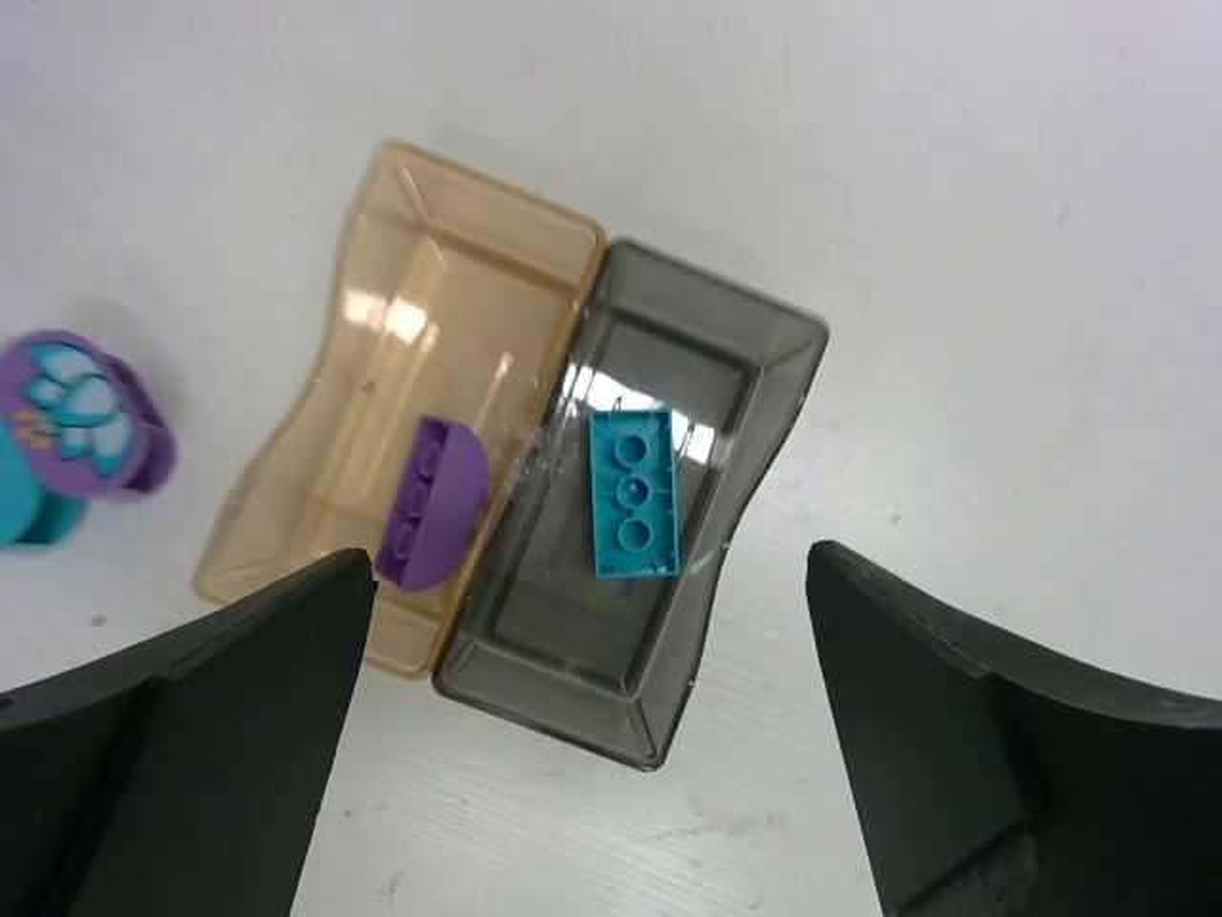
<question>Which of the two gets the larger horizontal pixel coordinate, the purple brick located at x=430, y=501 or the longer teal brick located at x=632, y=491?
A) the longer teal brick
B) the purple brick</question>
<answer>A</answer>
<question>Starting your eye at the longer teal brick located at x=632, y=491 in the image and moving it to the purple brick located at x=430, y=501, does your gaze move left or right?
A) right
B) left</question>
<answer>B</answer>
